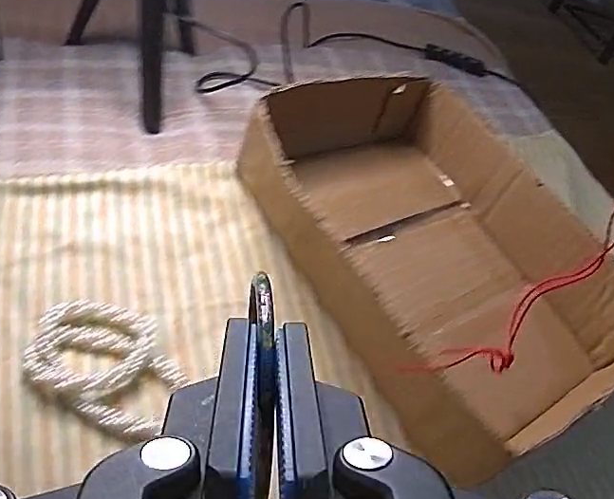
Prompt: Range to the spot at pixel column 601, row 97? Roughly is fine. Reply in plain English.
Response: Along the camera's viewing axis, the spot at pixel column 601, row 97 is 151 cm out.

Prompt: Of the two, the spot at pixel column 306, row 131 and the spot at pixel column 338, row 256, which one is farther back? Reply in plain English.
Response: In this photo, of the spot at pixel column 306, row 131 and the spot at pixel column 338, row 256, the more distant one is the spot at pixel column 306, row 131.

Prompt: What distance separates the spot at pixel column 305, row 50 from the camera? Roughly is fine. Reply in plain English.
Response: The z-distance from the camera to the spot at pixel column 305, row 50 is 52 cm.

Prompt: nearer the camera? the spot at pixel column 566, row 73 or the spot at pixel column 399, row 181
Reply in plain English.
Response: Comparing how far the spot at pixel column 566, row 73 and the spot at pixel column 399, row 181 are from the camera, the nearer is the spot at pixel column 399, row 181.

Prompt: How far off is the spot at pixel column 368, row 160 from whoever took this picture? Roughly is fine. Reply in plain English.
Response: Looking through the camera, the spot at pixel column 368, row 160 is about 43 cm away.

